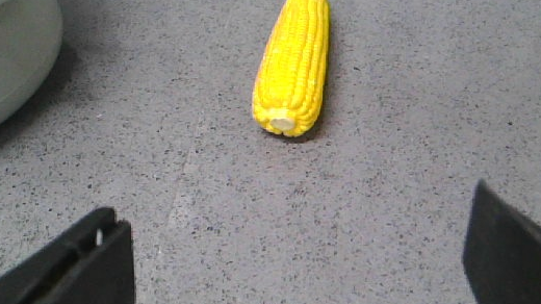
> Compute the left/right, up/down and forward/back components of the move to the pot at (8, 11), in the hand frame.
left: 19.4 centimeters, then up: 0.3 centimeters, then forward: 25.1 centimeters
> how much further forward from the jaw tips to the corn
24.0 centimeters
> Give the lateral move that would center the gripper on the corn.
left: 0.4 centimeters
